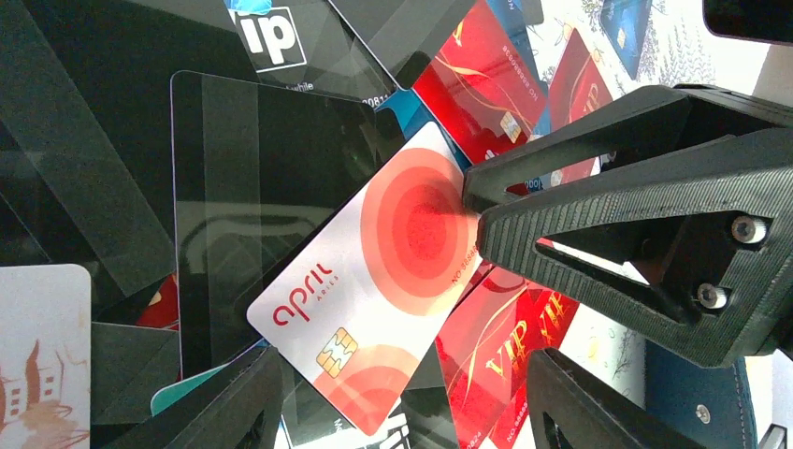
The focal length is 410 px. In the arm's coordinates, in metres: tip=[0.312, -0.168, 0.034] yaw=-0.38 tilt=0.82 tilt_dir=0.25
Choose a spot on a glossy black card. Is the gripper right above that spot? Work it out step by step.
Glossy black card: pixel (403, 28)
Spot straight below the gripper: (353, 348)
Offset right in the image: about 0.021 m
Offset up in the image: about 0.097 m
Image right, in the arm's axes = (cos(yaw), sin(yaw)) = (cos(-0.38), sin(-0.38)) = (0.929, -0.371)
Image up, in the arm's axes = (-sin(yaw), cos(yaw)) = (0.371, 0.929)
Move = offset right * image right + offset up * image up = 0.021 * (0.929, -0.371) + 0.097 * (0.371, 0.929) = (0.055, 0.082) m
New position = tip + move = (0.312, -0.168) + (0.055, 0.082) = (0.367, -0.086) m
Distance to move = sqrt(0.055^2 + 0.082^2) = 0.099 m
Lined up (within 0.02 m)? 0.099 >= 0.02, so no
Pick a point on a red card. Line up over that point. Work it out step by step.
Red card: pixel (477, 89)
Spot straight below the gripper: (353, 348)
Offset right in the image: about 0.057 m
Offset up in the image: about 0.084 m
Image right, in the arm's axes = (cos(yaw), sin(yaw)) = (cos(-0.38), sin(-0.38)) = (0.929, -0.371)
Image up, in the arm's axes = (-sin(yaw), cos(yaw)) = (0.371, 0.929)
Move = offset right * image right + offset up * image up = 0.057 * (0.929, -0.371) + 0.084 * (0.371, 0.929) = (0.084, 0.057) m
New position = tip + move = (0.312, -0.168) + (0.084, 0.057) = (0.396, -0.111) m
Distance to move = sqrt(0.084^2 + 0.057^2) = 0.102 m
Already lined up (within 0.02 m)? 0.102 >= 0.02, so no
